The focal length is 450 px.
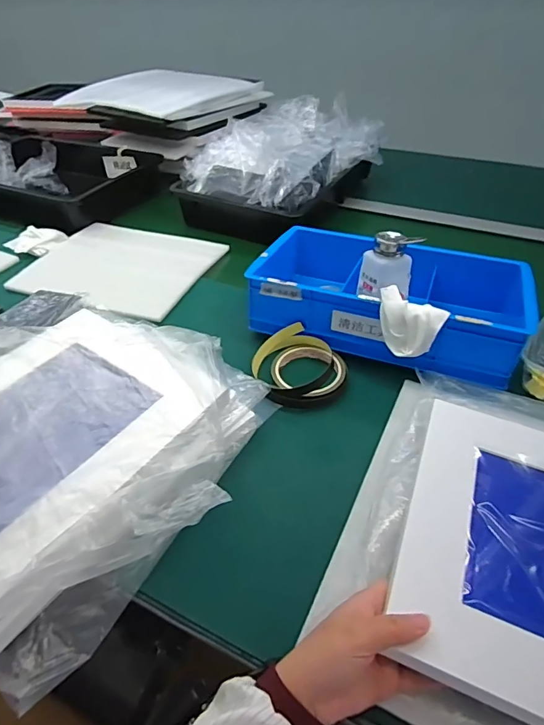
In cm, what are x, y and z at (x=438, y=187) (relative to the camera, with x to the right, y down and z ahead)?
(59.1, -62.2, 161.2)

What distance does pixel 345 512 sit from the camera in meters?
0.43

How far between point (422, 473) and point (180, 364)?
277 mm

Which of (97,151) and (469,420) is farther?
(97,151)

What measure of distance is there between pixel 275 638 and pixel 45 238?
791 mm

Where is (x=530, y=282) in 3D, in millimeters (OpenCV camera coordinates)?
(337, -104, 591)

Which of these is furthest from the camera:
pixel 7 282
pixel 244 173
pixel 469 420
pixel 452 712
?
pixel 244 173

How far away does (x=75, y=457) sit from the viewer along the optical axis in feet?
1.40

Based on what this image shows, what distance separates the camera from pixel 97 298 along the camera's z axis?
2.345 feet

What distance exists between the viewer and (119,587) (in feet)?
1.31

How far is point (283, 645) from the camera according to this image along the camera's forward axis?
0.35m

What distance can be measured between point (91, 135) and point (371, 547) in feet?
4.19

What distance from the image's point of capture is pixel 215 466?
0.42 meters

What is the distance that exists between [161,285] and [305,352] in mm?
293

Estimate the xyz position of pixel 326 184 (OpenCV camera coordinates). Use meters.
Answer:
(0.108, -0.355, 0.906)

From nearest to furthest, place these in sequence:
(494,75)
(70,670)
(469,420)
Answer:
(70,670) < (469,420) < (494,75)

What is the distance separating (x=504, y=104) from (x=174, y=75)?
104.1 cm

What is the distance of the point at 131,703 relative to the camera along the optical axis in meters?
0.87

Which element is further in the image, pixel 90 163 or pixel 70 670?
pixel 90 163

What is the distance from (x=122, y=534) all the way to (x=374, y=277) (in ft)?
1.39

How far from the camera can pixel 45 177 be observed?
1088 millimetres

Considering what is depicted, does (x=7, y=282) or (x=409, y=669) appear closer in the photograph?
(x=409, y=669)

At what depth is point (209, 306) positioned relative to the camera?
2.365 ft
